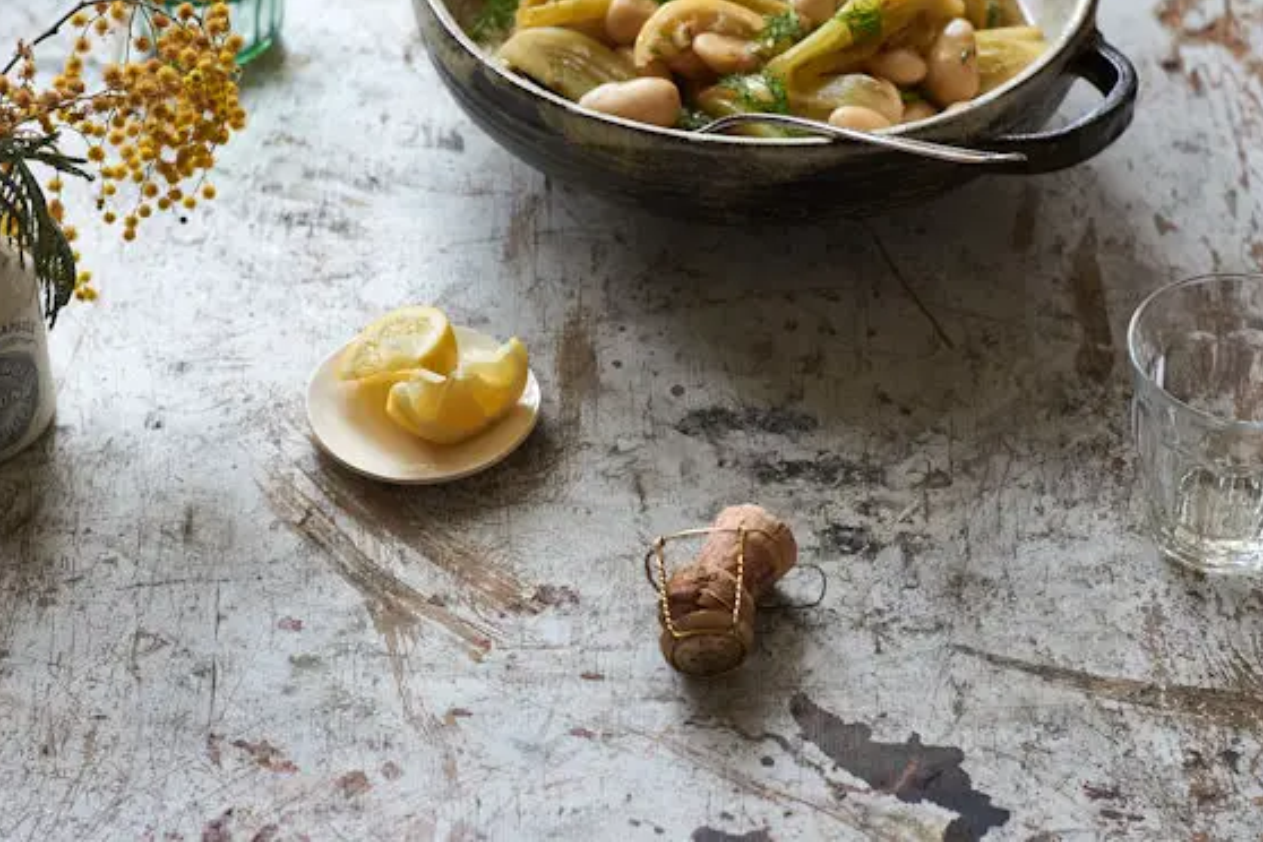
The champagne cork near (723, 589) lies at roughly 83.6 cm from the camera.
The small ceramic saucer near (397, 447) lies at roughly 90.2 cm from the camera.
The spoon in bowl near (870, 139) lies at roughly 90.2 cm from the camera.
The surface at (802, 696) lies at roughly 83.6 cm from the camera.
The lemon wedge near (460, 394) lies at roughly 89.0 cm from the camera.
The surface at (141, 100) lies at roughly 84.6 cm from the camera.
